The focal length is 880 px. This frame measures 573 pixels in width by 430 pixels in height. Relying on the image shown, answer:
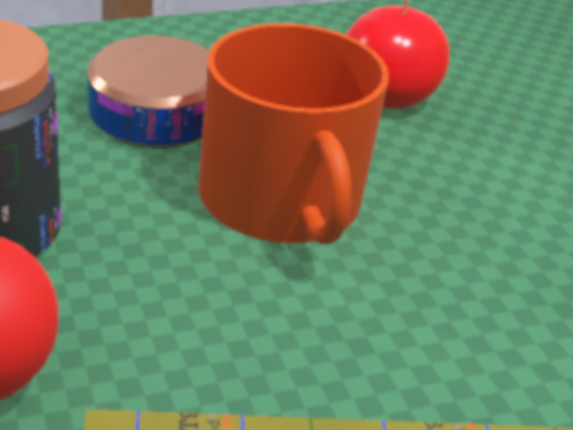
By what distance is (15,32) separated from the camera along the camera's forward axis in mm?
397

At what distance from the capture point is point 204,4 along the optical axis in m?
2.573

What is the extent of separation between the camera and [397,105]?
1.859ft

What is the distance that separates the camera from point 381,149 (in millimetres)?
548

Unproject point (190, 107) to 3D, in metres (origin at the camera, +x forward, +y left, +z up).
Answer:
(0.506, 0.056, 0.063)

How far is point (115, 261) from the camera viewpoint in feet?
1.441

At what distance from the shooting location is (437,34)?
1.824 ft

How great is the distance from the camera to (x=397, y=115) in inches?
22.86

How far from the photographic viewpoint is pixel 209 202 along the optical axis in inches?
18.75

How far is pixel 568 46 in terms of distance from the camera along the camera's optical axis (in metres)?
0.685

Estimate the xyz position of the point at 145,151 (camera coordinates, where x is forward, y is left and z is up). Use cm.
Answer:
(51.7, 8.3, 3.8)
